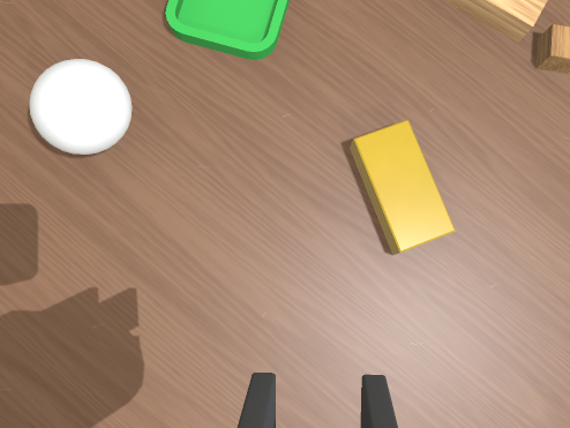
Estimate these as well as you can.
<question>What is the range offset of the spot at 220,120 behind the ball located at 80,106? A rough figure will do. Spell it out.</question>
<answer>seven centimetres</answer>
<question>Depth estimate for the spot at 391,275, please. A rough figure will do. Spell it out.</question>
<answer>forty-three centimetres</answer>
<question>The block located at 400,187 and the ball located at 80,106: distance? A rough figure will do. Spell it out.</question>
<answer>twenty-two centimetres</answer>
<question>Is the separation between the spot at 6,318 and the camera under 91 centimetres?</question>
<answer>yes</answer>
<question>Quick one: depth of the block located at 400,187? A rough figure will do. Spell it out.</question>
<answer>forty-one centimetres</answer>
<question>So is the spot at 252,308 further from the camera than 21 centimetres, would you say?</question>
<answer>yes</answer>
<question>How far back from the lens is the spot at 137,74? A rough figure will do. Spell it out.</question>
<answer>forty-five centimetres</answer>
